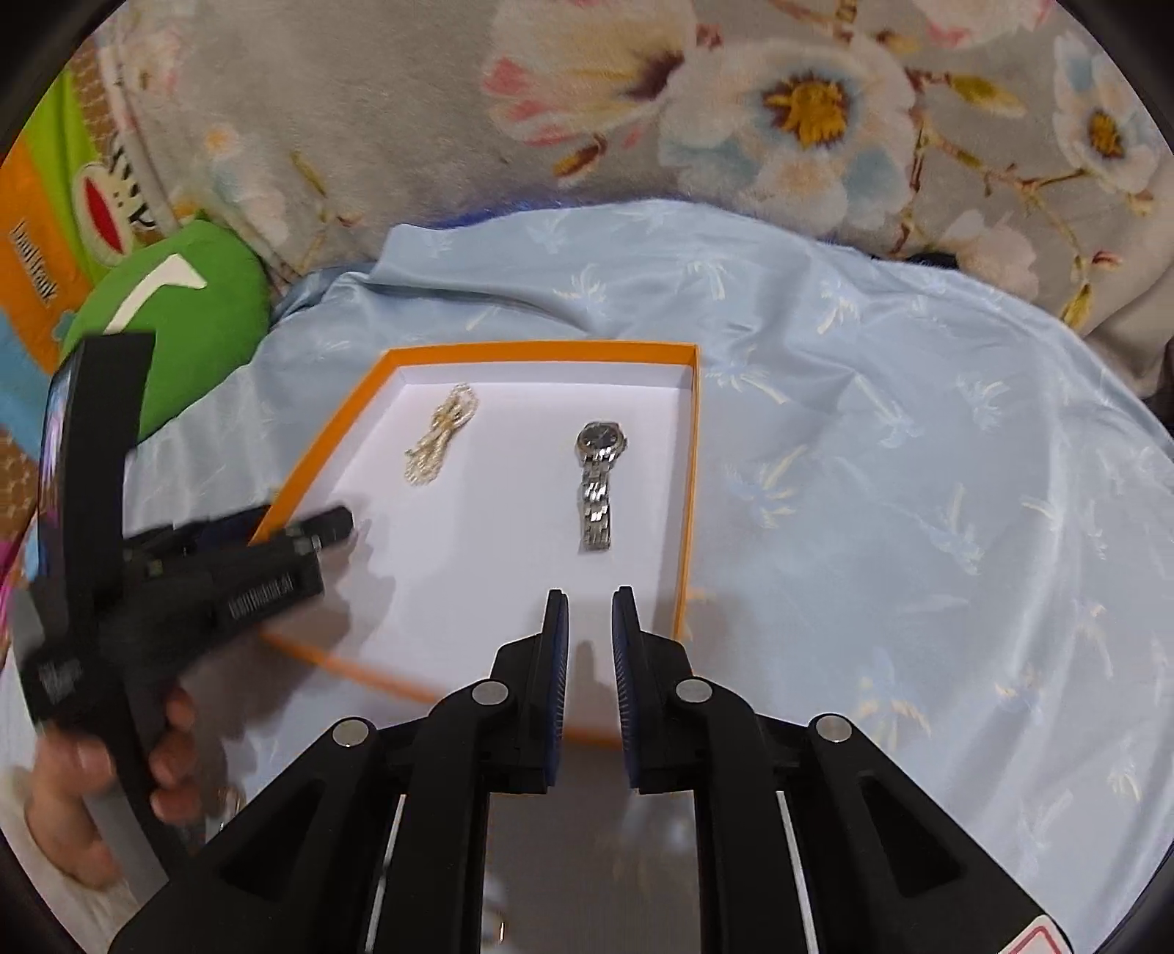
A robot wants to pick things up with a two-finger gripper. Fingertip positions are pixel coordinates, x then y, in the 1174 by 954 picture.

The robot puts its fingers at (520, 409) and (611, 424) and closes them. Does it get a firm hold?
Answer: No

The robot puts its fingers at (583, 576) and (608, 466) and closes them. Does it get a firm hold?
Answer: No

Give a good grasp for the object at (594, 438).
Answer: [[554, 504], [638, 492]]

